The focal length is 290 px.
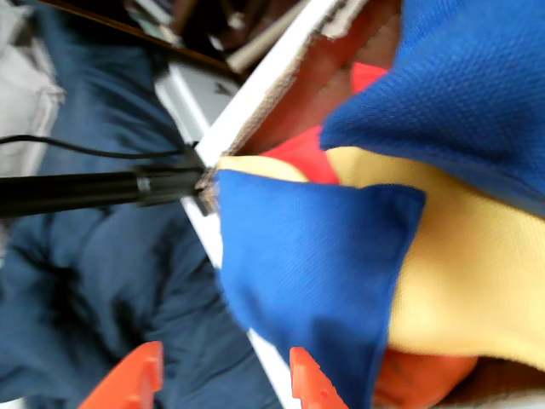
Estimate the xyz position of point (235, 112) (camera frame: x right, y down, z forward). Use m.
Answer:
(-0.027, -0.074, 0.229)

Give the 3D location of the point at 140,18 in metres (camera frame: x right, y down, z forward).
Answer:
(-0.255, -0.371, 0.576)

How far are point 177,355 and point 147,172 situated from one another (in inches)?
11.56

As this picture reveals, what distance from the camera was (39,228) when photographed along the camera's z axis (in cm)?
50.5

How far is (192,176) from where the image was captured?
25.7 cm

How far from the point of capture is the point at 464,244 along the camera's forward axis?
0.300 feet

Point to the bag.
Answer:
(316, 256)

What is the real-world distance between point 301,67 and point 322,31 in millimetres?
18

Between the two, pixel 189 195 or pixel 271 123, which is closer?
pixel 271 123

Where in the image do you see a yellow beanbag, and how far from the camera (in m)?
(476, 272), 0.090 m

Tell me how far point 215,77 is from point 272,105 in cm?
75.3

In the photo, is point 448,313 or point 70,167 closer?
point 448,313

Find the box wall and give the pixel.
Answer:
[264, 84]

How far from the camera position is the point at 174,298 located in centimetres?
42.3

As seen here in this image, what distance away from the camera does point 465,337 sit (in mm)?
92

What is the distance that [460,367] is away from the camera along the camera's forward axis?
112 millimetres

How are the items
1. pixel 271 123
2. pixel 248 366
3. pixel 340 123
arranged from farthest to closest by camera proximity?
pixel 248 366
pixel 271 123
pixel 340 123

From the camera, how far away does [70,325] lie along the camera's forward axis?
1.462 feet

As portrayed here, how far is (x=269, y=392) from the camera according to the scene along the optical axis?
363mm

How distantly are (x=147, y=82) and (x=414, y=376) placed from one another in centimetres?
71.7
